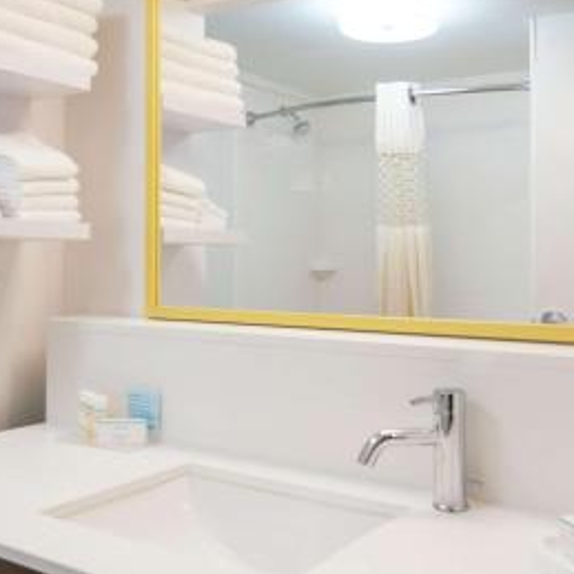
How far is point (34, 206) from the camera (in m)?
1.528
